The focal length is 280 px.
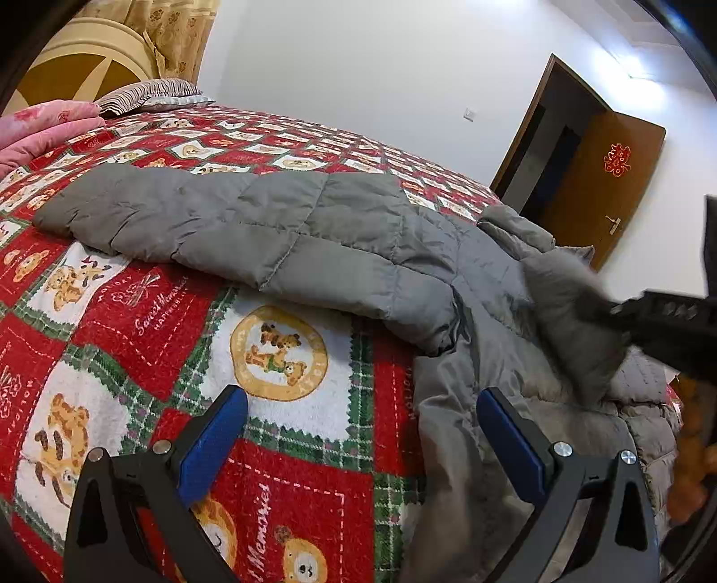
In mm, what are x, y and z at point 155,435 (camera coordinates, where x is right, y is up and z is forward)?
(-77, -47, 73)

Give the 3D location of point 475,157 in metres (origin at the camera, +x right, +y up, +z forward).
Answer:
(0.871, 1.177, 1.764)

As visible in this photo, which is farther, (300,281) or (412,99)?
(412,99)

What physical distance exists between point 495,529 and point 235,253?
0.575ft

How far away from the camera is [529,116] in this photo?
4.814 ft

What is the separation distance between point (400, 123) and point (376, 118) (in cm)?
17.8

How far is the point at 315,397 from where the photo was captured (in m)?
0.117

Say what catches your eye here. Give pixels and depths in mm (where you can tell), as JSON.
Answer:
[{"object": "striped pillow", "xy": [148, 92]}, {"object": "pink quilt", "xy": [39, 126]}, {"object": "grey padded jacket", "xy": [341, 251], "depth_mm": 153}, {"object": "rounded headboard", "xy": [80, 72]}, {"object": "brown door", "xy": [601, 180]}, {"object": "red bear blanket", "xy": [134, 323], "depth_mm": 97}]

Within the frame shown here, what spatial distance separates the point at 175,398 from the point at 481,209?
0.639 metres

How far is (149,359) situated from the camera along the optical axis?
9.2cm

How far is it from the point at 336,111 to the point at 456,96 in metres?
0.887

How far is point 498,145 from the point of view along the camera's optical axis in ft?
5.487

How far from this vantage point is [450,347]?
147 millimetres

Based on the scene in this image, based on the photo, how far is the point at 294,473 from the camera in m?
0.089

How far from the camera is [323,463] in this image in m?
0.097

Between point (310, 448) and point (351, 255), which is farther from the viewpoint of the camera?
point (351, 255)

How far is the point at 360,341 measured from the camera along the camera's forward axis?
0.492 feet

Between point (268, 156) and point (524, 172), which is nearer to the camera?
point (268, 156)
